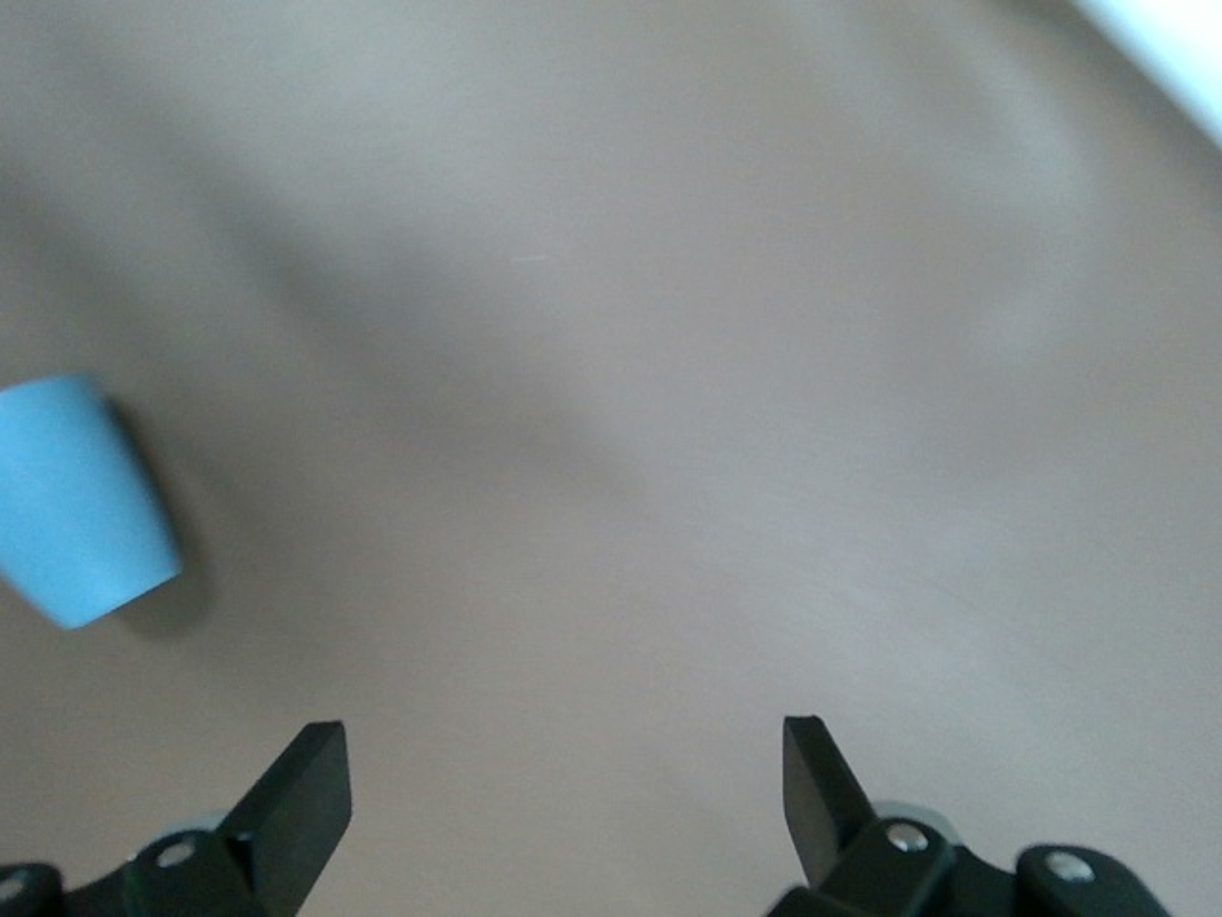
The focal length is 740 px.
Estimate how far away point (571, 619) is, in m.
0.385
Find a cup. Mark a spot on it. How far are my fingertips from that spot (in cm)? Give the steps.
Where the fingertips would meet: at (567, 730), depth ~ 16.4 cm
Cup: at (86, 539), depth ~ 33.9 cm
Forward = object depth - fingertip depth = 33.9 - 16.4 = 17.5 cm
Right of the fingertips ~ -23.4 cm
Down from the fingertips ~ -2.4 cm
Straight-line distance = sqrt(forward**2 + right**2 + down**2) = sqrt(17.5**2 + (-23.4)**2 + (-2.4)**2) = 29.3 cm
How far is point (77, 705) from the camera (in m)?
0.396
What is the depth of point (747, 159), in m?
0.365
